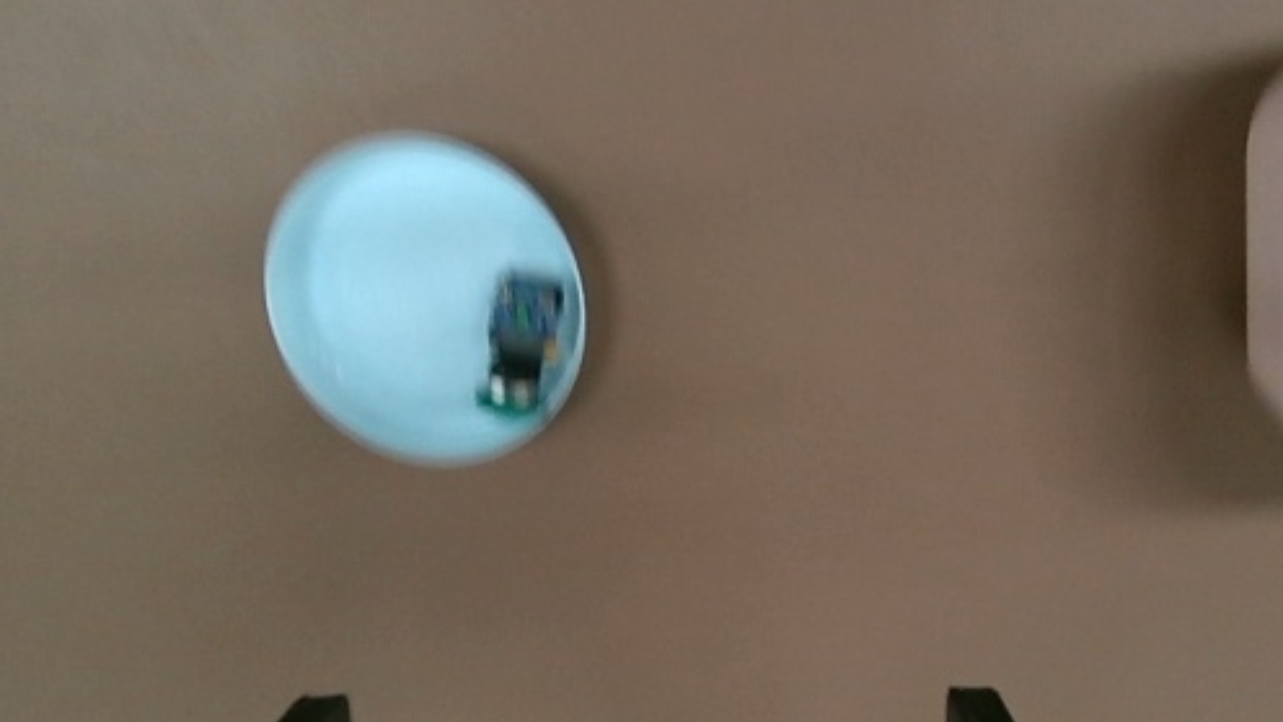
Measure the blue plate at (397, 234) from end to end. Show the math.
Physical size ≈ 19.0 cm
Edge pixels: (424, 135), (424, 461)
Apparent size = 461 − 135 = 326 px
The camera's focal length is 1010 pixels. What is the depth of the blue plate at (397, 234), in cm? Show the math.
Distance = focal length × physical size / apparent size = 1010 × 19.0 / 326 = 58.9 cm
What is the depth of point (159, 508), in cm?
64.0
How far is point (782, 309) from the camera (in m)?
0.56
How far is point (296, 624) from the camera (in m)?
0.66
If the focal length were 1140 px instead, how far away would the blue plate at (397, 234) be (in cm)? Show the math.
Distance = focal length × physical size / apparent size = 1140 × 19.0 / 326 = 66.4 cm
